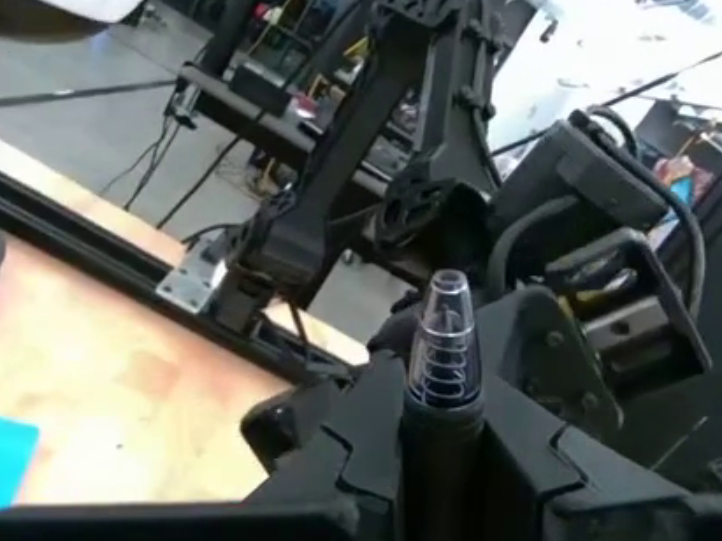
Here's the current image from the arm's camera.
How far is the pen at (441, 332) from where the fingertips are, in inches? Number only. 1.4
